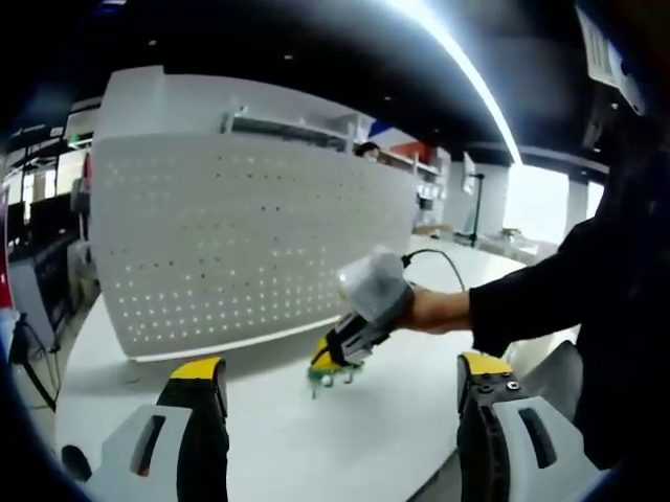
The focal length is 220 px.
Measured from the camera, the spot at (358, 385) is 32.1 centimeters away.
Of the spot at (506, 212) and the spot at (296, 387), the camera is closer to the spot at (296, 387).
The image puts the spot at (253, 137) at a depth of 29.0 centimeters.
